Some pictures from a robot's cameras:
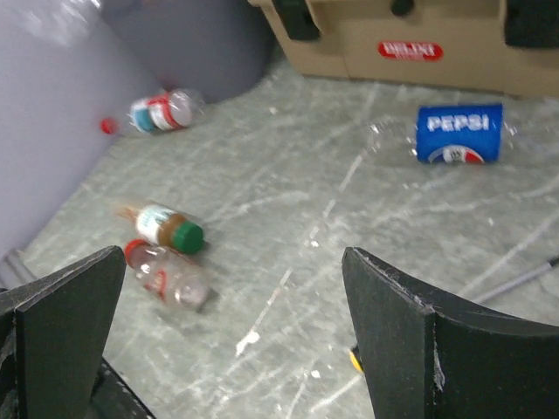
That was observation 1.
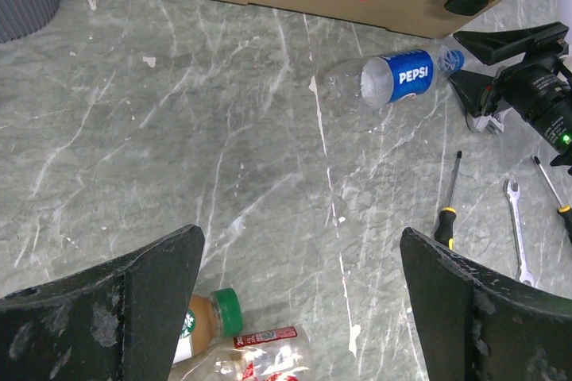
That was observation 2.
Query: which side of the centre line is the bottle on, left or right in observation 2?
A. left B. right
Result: B. right
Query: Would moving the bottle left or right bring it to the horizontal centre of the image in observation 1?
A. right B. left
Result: A. right
